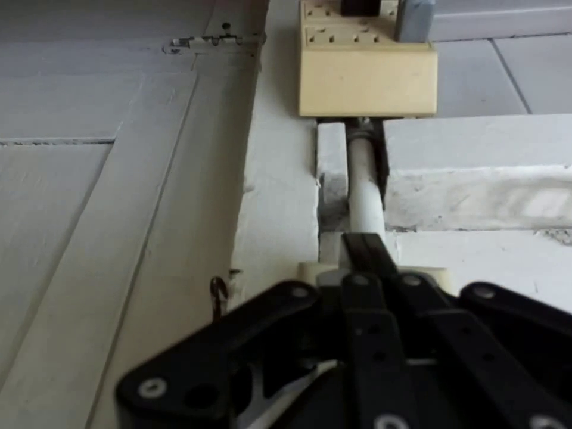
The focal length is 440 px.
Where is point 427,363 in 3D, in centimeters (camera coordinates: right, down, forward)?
(3.1, 3.3, 9.7)

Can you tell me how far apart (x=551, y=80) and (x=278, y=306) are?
379mm

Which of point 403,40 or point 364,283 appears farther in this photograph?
point 403,40

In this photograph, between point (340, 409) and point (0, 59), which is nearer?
point (340, 409)

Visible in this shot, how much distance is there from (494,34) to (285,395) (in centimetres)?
42.9

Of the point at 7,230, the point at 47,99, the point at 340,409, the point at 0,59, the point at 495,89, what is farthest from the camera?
the point at 0,59

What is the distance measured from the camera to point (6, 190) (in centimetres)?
33.8

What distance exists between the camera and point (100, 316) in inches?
10.23

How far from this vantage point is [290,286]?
0.393 feet

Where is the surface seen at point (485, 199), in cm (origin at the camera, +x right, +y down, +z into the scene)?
(11.4, -0.8, 25.2)

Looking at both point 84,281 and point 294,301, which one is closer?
point 294,301

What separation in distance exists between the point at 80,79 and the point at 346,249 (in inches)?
15.41

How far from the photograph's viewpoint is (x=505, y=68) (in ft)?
1.294

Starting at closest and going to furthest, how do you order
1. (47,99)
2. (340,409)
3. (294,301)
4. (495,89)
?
1. (340,409)
2. (294,301)
3. (495,89)
4. (47,99)

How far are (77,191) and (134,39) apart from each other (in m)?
0.233

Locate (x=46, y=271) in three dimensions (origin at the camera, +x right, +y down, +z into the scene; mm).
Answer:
(-158, 38, 286)

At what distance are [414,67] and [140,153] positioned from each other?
221 millimetres

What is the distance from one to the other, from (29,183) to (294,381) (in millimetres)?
312

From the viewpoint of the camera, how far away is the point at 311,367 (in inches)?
4.88

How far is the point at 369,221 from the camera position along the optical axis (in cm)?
23.6

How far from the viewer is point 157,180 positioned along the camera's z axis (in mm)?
338

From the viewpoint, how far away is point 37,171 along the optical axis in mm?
351

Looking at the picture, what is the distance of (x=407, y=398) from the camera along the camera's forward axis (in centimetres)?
7.5
